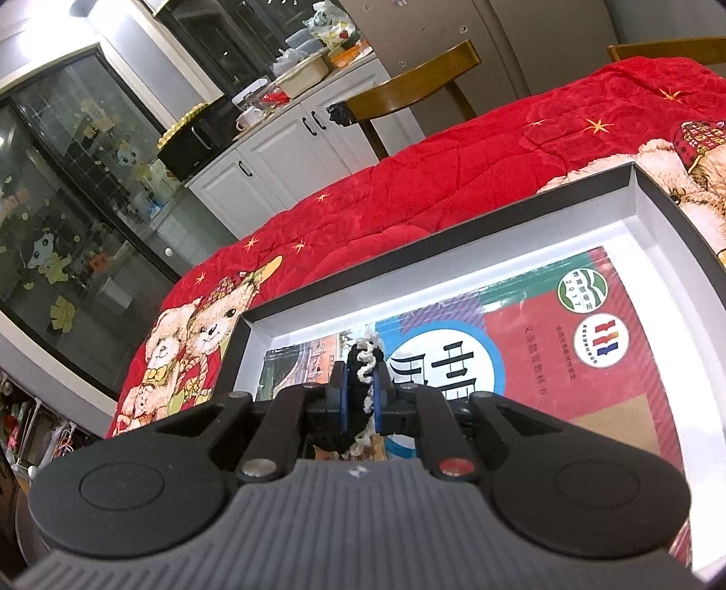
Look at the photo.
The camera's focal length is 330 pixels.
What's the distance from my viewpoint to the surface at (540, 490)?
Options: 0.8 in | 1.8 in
1.8 in

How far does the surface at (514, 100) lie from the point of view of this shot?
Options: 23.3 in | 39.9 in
39.9 in

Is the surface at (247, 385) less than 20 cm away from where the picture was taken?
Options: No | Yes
No

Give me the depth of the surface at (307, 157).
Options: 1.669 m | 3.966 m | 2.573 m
1.669 m

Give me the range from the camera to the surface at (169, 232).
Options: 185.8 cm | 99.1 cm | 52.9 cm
185.8 cm

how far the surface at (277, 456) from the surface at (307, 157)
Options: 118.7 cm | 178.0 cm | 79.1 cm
178.0 cm

